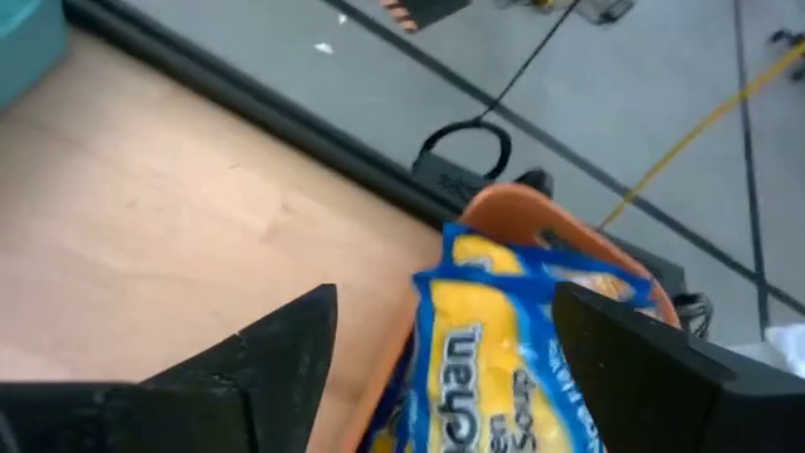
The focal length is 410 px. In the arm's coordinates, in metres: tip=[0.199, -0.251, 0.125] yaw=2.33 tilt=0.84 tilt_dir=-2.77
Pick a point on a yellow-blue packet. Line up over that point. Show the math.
Yellow-blue packet: pixel (488, 359)
Where the gripper would land: (329, 349)
Gap right in the picture ≈ 0.040 m
Gap up in the picture ≈ -0.012 m
Picture right, in the arm's axes = (cos(yaw), sin(yaw)) = (cos(2.33), sin(2.33)) = (-0.688, 0.725)
Picture up, in the arm's axes = (-sin(yaw), cos(yaw)) = (-0.725, -0.688)
Move = gap right · picture right + gap up · picture up = 0.040 · (-0.688, 0.725) + (-0.012) · (-0.725, -0.688) = (-0.019, 0.037) m
Goal = tip + move = (0.199, -0.251) + (-0.019, 0.037) = (0.180, -0.214) m
Distance to move = √((-0.019)² + 0.037²) = 0.042 m
Already lined up (within 0.02 m)? 0.042 ≥ 0.02, so no
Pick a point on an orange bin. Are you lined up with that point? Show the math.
Orange bin: pixel (544, 217)
Where the gripper would land: (329, 349)
Gap right in the picture ≈ 0.092 m
Gap up in the picture ≈ 0.064 m
Picture right, in the arm's axes = (cos(yaw), sin(yaw)) = (cos(2.33), sin(2.33)) = (-0.688, 0.725)
Picture up, in the arm's axes = (-sin(yaw), cos(yaw)) = (-0.725, -0.688)
Move = gap right · picture right + gap up · picture up = 0.092 · (-0.688, 0.725) + 0.064 · (-0.725, -0.688) = (-0.110, 0.023) m
Goal = tip + move = (0.199, -0.251) + (-0.110, 0.023) = (0.089, -0.228) m
Distance to move = √((-0.110)² + 0.023²) = 0.112 m
Lined up (within 0.02 m)? 0.112 ≥ 0.02, so no
